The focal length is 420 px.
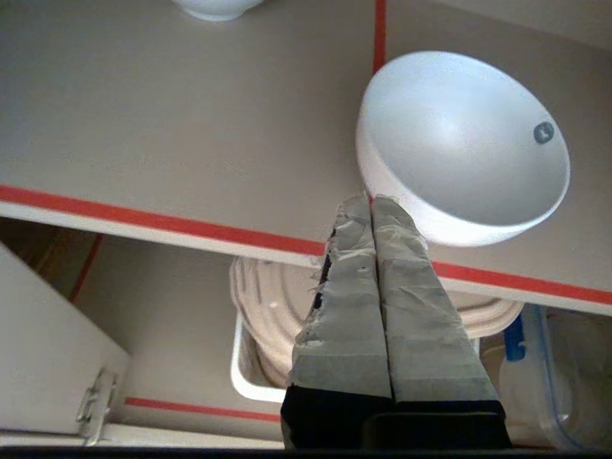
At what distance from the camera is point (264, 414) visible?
0.566 meters

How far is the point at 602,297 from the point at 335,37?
26.3 cm

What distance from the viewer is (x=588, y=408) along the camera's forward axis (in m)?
0.427

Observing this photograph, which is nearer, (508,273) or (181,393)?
(508,273)

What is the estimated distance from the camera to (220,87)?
27.5 cm

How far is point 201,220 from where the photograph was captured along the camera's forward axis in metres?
0.229

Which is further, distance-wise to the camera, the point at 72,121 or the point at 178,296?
the point at 178,296

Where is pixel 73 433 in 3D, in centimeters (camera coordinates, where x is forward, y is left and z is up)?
(42.7, 23.3, -20.6)

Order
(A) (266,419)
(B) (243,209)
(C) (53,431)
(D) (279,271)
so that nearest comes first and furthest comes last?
(B) (243,209) → (D) (279,271) → (C) (53,431) → (A) (266,419)

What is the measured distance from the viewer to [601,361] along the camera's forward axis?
463mm

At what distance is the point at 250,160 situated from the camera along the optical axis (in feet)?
0.829

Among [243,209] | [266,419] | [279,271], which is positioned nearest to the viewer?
[243,209]

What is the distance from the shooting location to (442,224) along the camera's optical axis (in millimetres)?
190

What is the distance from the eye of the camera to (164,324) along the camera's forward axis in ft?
1.982

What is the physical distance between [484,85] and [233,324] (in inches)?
19.32

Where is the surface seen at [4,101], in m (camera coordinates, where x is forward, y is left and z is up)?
(0.240, 0.167, 0.071)

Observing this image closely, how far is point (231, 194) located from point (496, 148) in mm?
161

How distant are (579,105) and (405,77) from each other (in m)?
0.202

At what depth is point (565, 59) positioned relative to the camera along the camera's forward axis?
1.177 ft

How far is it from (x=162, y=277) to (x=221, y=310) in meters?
0.103

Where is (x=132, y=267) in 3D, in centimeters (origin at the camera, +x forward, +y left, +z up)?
(64.1, 26.0, -5.7)

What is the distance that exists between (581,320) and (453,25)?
39.1 centimetres

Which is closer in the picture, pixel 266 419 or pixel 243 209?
pixel 243 209
